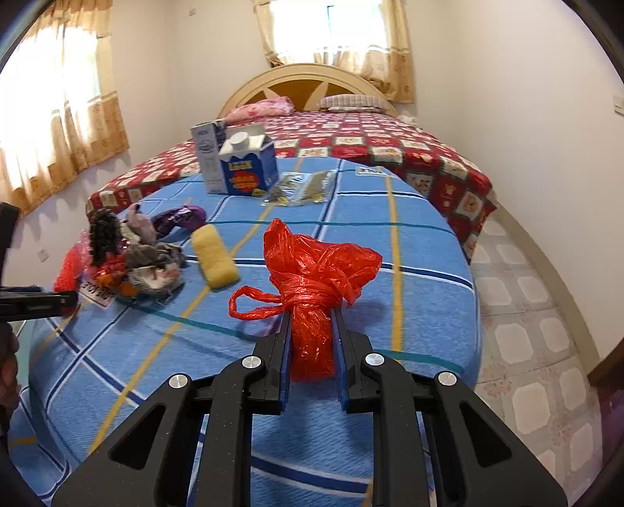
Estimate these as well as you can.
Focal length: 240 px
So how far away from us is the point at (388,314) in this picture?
I'd estimate 15.0cm.
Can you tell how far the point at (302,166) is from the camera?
42.2cm, roughly.
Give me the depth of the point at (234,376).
About 6.6cm from the camera.
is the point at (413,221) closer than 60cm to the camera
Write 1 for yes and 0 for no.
1
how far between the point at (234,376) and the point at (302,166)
Approximately 40.9cm.
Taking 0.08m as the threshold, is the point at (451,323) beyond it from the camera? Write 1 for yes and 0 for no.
1
